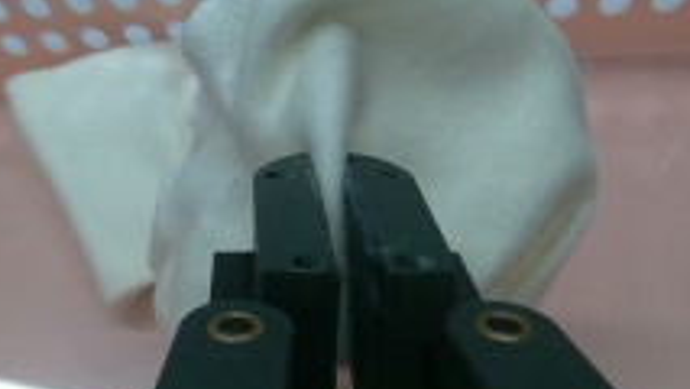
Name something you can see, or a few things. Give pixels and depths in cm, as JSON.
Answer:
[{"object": "white sock", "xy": [396, 53], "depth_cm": 12.7}]

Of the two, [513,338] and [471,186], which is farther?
[471,186]

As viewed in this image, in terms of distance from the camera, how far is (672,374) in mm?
178

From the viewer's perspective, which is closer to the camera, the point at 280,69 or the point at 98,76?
the point at 280,69

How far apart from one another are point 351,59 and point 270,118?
0.017m

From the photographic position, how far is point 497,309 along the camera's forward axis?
77mm

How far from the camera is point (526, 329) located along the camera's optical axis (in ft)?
0.243

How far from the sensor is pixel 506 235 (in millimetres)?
127

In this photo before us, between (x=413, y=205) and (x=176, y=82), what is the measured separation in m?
0.139

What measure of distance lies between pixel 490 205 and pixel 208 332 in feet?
0.234

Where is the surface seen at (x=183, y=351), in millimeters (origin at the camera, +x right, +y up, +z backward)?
(-16, -15, -67)

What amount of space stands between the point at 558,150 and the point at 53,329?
0.475 feet

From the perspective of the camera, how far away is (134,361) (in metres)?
0.188

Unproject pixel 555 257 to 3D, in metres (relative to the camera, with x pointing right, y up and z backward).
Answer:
(0.040, -0.012, -0.141)

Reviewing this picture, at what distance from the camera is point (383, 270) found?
3.11 inches

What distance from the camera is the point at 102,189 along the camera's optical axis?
195 mm

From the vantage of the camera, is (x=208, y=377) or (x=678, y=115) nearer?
(x=208, y=377)

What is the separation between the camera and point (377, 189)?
0.319ft
